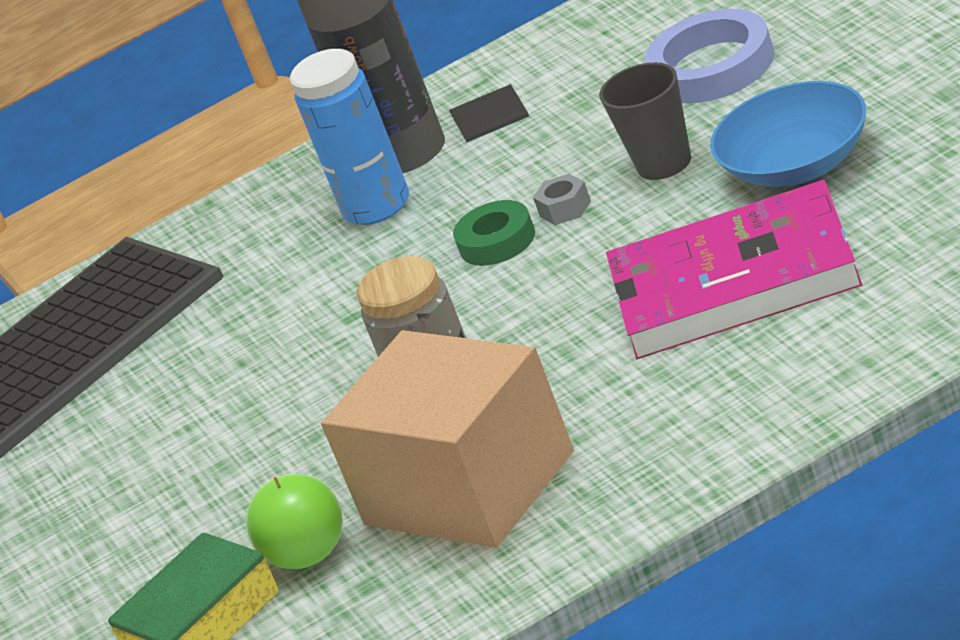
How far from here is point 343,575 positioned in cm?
247.9

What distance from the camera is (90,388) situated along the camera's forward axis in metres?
2.80

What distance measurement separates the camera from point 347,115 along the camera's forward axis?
280.3cm

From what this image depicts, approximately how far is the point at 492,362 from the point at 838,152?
1.251 ft

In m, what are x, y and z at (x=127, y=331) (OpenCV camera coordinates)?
(-0.294, 0.010, 2.824)

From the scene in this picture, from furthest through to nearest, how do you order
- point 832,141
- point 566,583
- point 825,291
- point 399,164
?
point 399,164
point 832,141
point 825,291
point 566,583

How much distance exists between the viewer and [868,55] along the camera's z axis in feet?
9.31

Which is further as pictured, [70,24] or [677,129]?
[70,24]

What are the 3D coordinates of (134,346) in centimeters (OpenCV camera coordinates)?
(-28.8, 2.2, 282.1)

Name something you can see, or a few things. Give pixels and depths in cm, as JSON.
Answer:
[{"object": "tile", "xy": [489, 113], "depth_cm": 294.8}, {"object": "nut", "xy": [562, 199], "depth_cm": 276.5}]

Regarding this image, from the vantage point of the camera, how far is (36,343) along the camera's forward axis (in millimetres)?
2848

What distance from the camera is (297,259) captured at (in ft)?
9.38

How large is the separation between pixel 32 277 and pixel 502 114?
3.812 ft

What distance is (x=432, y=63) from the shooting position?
504.8 cm

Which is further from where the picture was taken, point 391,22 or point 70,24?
point 70,24

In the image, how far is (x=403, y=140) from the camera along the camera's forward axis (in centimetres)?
290.3

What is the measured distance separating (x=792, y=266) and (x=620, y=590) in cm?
32.9

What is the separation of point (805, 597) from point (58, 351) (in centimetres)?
122.9
